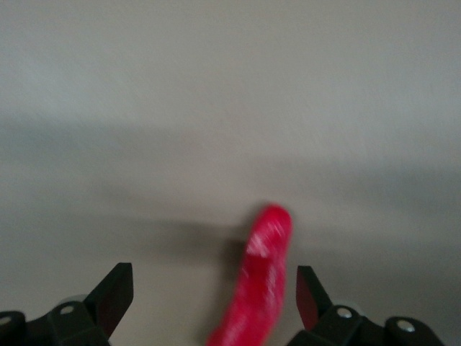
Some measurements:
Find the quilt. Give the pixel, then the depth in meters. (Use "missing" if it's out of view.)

missing

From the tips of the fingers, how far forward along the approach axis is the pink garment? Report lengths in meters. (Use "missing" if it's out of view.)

missing

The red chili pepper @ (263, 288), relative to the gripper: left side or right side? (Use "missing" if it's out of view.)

Right

